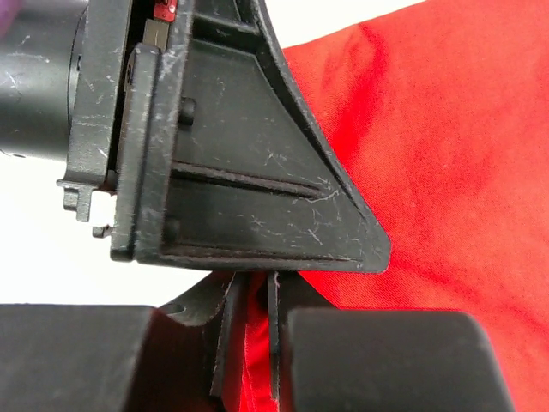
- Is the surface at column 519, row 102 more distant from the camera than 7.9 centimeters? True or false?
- True.
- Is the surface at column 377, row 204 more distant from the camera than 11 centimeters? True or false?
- True.
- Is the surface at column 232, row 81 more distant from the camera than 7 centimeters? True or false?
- True.
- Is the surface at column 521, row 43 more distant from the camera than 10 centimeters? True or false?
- True.
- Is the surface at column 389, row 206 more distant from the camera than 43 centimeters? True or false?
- False.
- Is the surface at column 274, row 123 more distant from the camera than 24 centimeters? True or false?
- False.
